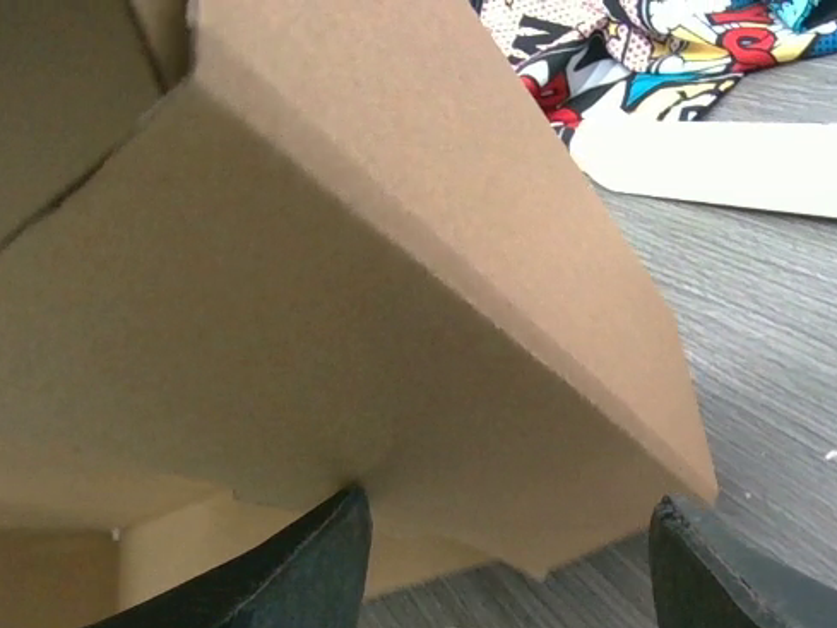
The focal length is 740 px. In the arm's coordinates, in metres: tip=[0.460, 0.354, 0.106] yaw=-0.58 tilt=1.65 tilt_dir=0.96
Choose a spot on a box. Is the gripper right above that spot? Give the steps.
Box: pixel (221, 272)
Going straight down, the gripper lands at: (503, 509)
Offset right in the picture ≈ -0.005 m
Offset up in the picture ≈ -0.015 m, ignoring height (the point only appears above the landing spot because of the viewpoint)
Picture right, in the arm's axes = (cos(yaw), sin(yaw)) = (cos(-0.58), sin(-0.58)) = (0.836, -0.548)
Picture up, in the arm's axes = (-sin(yaw), cos(yaw)) = (0.548, 0.836)
Move = offset right × picture right + offset up × picture up = -0.005 × (0.836, -0.548) + (-0.015) × (0.548, 0.836) = (-0.012, -0.010) m
Goal = tip + move = (0.460, 0.354) + (-0.012, -0.010) = (0.448, 0.344) m
Distance to move = √((-0.012)² + (-0.010)²) = 0.016 m
Lined up (within 0.02 m)? 0.016 < 0.02, so yes
